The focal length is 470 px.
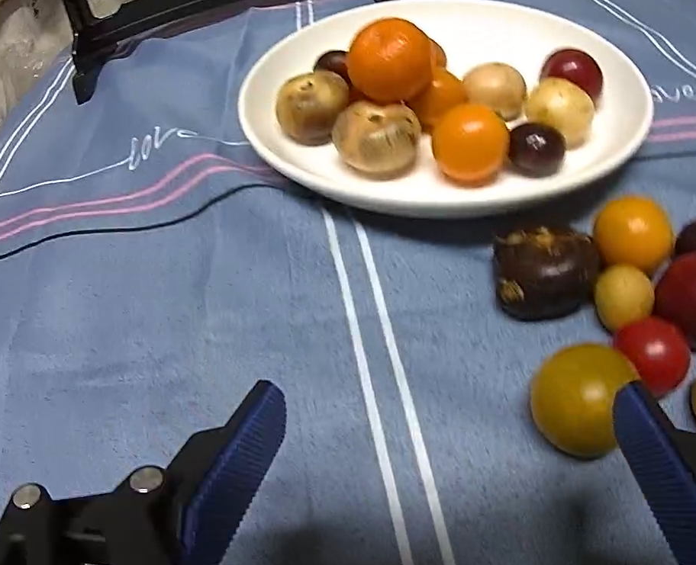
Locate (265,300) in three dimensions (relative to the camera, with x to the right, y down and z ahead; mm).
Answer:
(-37, 8, 210)

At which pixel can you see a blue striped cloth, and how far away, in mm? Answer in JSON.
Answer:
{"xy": [141, 307], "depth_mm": 218}

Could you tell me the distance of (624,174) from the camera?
221 mm

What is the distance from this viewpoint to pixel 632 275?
161 mm

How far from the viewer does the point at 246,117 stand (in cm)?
25.0

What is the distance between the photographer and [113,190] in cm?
28.3

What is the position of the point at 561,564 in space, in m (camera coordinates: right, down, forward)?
(0.064, 0.095, 0.122)

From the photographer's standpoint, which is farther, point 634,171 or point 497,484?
point 634,171

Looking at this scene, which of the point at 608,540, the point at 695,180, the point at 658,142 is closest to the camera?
the point at 608,540

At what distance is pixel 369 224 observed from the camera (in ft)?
0.721

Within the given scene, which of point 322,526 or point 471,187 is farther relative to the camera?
point 471,187

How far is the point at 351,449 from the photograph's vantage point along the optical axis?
0.535 ft

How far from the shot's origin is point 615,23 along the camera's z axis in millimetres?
338

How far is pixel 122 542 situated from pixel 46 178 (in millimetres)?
344

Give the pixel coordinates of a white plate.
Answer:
(623, 131)

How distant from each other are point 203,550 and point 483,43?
362 mm

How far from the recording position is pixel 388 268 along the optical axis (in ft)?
0.680

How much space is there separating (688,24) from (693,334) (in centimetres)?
40.1

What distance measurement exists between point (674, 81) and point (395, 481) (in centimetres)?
34.5

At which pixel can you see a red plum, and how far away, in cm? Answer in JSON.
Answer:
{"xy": [571, 72], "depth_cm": 23.4}

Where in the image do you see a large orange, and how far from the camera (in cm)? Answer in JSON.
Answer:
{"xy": [389, 59], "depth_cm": 21.4}
